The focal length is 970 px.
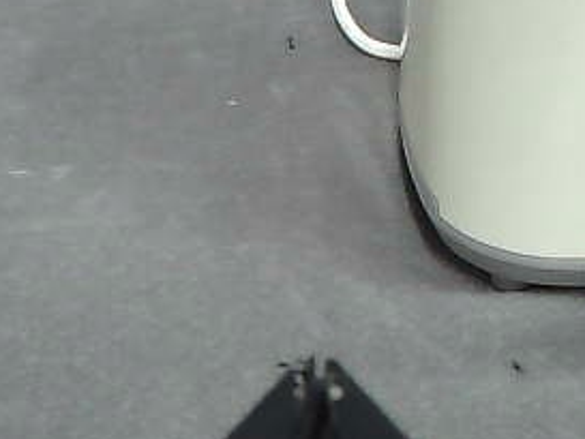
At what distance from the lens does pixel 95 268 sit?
36.7 cm

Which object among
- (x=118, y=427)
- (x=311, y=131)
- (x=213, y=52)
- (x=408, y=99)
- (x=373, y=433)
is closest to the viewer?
(x=373, y=433)

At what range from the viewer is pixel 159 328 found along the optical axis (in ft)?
1.106

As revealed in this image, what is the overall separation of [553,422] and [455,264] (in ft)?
0.267

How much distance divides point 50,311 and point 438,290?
0.452ft

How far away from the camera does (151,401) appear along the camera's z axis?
0.309 m

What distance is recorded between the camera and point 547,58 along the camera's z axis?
282 mm

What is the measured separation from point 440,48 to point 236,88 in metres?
0.182

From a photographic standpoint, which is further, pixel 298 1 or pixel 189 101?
pixel 298 1

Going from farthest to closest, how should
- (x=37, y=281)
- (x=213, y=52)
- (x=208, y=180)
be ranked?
(x=213, y=52)
(x=208, y=180)
(x=37, y=281)

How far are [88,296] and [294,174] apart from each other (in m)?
0.107

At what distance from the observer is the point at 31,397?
314 mm

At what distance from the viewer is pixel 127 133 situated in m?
0.451

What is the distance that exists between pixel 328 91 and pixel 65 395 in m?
0.222

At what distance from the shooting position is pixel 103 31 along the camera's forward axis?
0.547 metres

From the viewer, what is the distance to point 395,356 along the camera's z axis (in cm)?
32.0

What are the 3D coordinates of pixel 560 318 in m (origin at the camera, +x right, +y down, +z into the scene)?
(0.091, 0.033, 0.329)

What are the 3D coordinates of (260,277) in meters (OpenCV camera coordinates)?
(-0.012, 0.021, 0.358)

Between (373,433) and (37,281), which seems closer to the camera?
(373,433)

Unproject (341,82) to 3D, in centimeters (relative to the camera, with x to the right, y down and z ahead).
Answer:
(2.5, -6.9, 48.3)

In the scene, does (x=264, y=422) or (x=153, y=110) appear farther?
(x=153, y=110)

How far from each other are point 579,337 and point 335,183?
12.9 cm

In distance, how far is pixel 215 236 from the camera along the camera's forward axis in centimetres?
38.0
